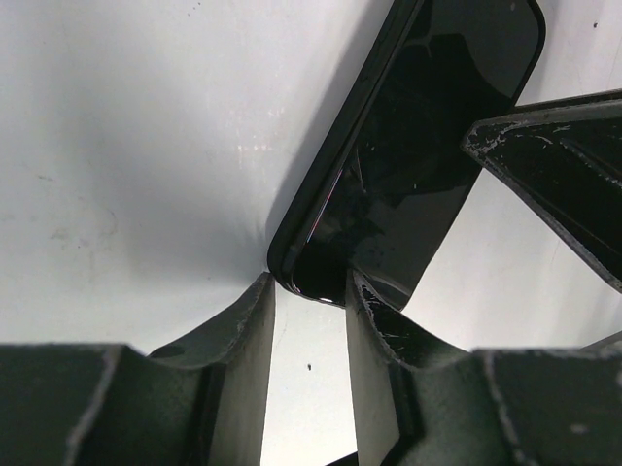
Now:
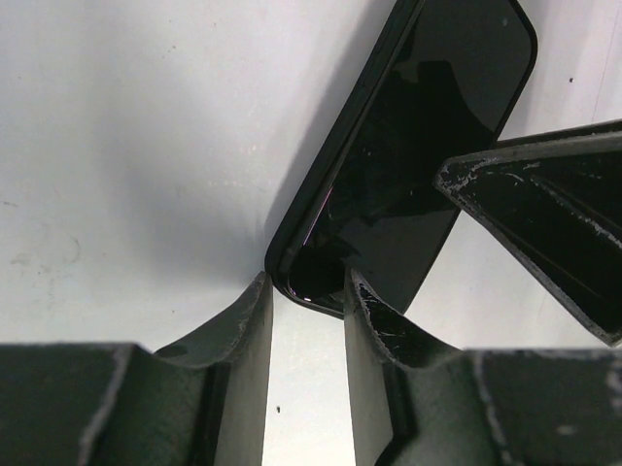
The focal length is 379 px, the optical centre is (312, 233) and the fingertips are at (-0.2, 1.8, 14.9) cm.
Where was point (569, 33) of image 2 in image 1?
out of view
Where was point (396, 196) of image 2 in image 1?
[406, 176]
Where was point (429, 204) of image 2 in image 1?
[442, 181]
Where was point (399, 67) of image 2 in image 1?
[411, 42]
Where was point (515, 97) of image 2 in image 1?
[531, 66]
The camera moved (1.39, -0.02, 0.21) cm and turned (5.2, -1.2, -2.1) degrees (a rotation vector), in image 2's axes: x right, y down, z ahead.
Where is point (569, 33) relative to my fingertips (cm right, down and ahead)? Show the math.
Match in image 1: out of view, so can't triangulate
Depth ~ 18.3 cm
Right of the camera ~ 12.7 cm
Down from the camera ~ -9.8 cm
Offset = (right, down, depth) - fingertips = (12.7, -9.8, 18.3) - (-0.2, 1.8, 14.9) = (12.9, -11.6, 3.4) cm
Between the fingers? no
